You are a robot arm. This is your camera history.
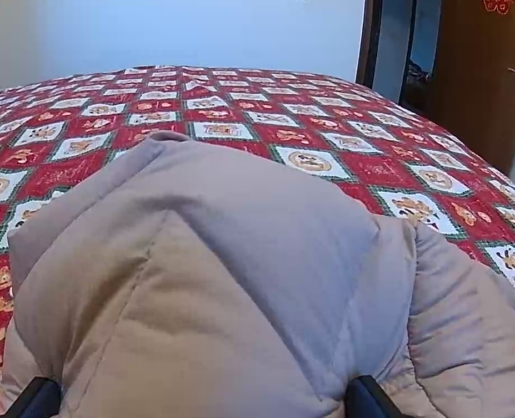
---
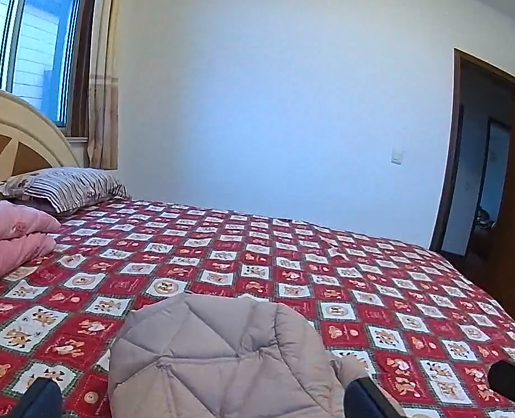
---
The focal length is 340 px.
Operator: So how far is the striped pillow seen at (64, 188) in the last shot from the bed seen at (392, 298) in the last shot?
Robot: ~1.141 meters
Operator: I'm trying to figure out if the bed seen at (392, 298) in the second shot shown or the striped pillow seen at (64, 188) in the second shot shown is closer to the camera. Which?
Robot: the bed
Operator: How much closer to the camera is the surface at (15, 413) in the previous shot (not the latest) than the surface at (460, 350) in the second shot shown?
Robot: 0.547 meters
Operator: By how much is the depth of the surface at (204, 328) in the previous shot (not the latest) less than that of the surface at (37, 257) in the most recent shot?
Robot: 0.615 meters
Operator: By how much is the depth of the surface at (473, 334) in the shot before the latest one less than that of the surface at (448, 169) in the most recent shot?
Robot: 2.207 meters
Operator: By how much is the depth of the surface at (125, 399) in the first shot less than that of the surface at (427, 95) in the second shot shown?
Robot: 2.185 meters
